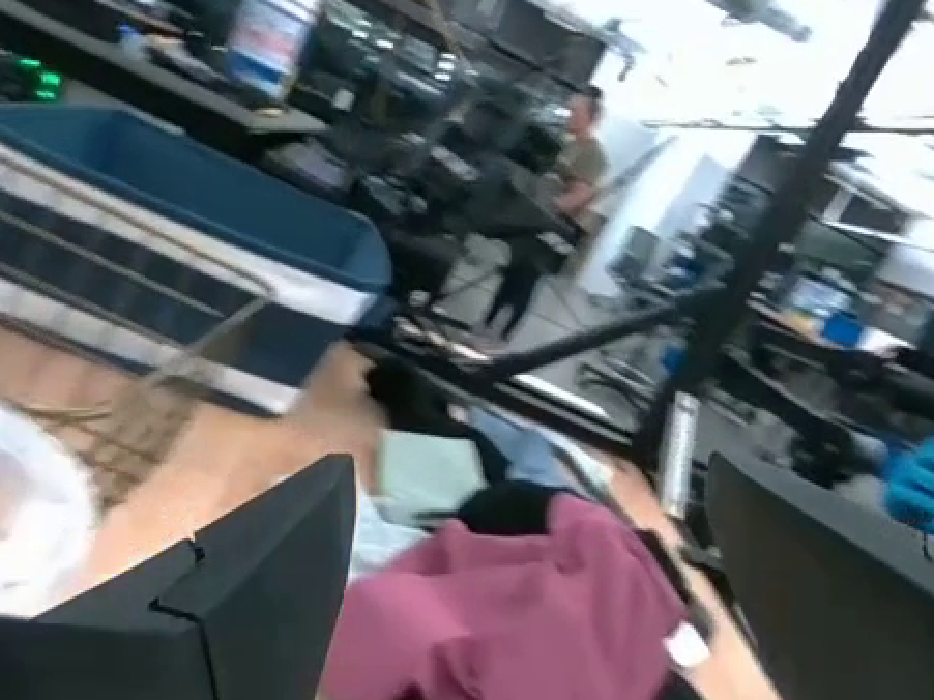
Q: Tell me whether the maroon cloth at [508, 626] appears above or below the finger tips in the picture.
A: Below.
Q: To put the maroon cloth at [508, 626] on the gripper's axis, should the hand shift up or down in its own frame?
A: Down.
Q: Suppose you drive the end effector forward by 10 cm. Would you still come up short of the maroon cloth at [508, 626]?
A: Yes.
